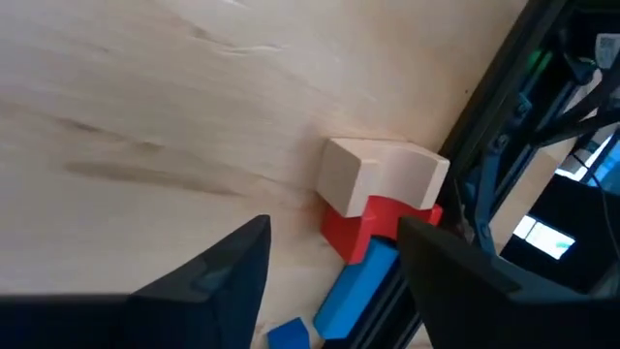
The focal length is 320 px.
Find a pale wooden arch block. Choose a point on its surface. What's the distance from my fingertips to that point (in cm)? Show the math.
Where the fingertips would meet: at (339, 227), depth ≈ 10.9 cm
Pale wooden arch block: at (388, 169), depth ≈ 16.0 cm
Forward = object depth - fingertip depth = 16.0 - 10.9 = 5.1 cm
Right of the fingertips ≈ 3.0 cm
Down from the fingertips ≈ -2.1 cm
Total distance = √(forward² + right² + down²) = √(5.1² + 3.0² + (-2.1)²) = 6.3 cm
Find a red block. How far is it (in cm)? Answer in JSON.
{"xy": [347, 232], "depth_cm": 17.2}
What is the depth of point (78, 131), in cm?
11.2
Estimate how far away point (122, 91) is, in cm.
11.2
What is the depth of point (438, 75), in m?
0.17
